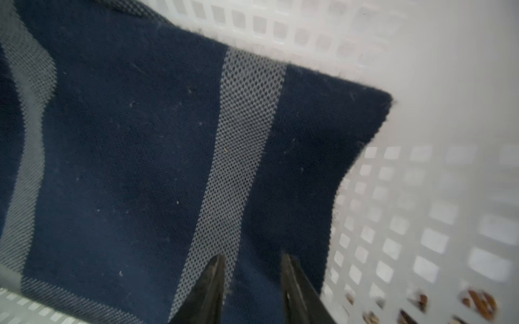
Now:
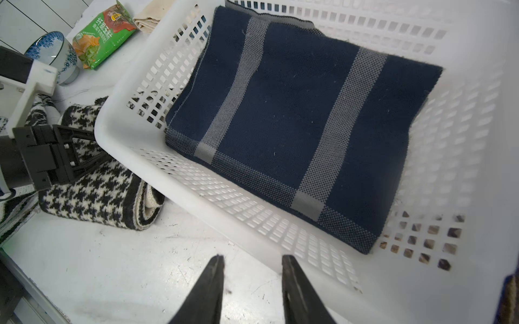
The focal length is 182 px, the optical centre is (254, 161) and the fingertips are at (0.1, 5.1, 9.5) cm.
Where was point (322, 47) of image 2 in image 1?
[147, 51]
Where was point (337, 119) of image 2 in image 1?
[221, 190]
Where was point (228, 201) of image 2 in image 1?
out of view
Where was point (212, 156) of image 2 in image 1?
[19, 287]
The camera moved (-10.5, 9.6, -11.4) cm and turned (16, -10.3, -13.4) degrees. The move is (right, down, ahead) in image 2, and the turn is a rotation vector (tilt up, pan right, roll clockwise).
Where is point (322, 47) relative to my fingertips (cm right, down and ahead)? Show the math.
In image 1: (147, 51)
Lens distortion: small
Without the rotation = (147, 51) rotated by (-16, 10.3, 13.4) degrees = (214, 103)
Parallax in x = 214 - 322 = -108 px
Pixels from centre = 214 - 254 = -40 px
Depth = (focal length * move right - pixels from centre * move ahead) / parallax = (182 * (-10.5) - (-40) * (-11.4)) / (-108) = (-1911 - 456) / (-108) = -2367 / (-108) = 21.9 cm
Right of the camera ≈ 8.2 cm
Down from the camera ≈ -12.9 cm
From the fingertips = (right, down, depth) - fingertips = (8.2, -12.9, 21.9) - (0.1, 5.1, 9.5) = (8.1, -18.0, 12.4) cm
Is that point where the fingertips would close? no
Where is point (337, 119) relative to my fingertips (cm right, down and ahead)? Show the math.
In image 1: (221, 190)
Lens distortion: small
Without the rotation = (221, 190) rotated by (-16, 10.3, 13.4) degrees = (240, 239)
Parallax in y = 239 - 119 = 120 px
Pixels from centre = 239 - 161 = 78 px
Depth = (focal length * move down - pixels from centre * move ahead) / parallax = (182 * 9.6 - 78 * (-11.4)) / 120 = (1747.2 - (-889.2)) / 120 = 2636.4 / 120 = 22.0 cm
Right of the camera ≈ 10.0 cm
Down from the camera ≈ -4.8 cm
From the fingertips = (right, down, depth) - fingertips = (10.0, -4.8, 22.0) - (0.1, 5.1, 9.5) = (9.9, -9.9, 12.5) cm
Is that point where the fingertips would close? no
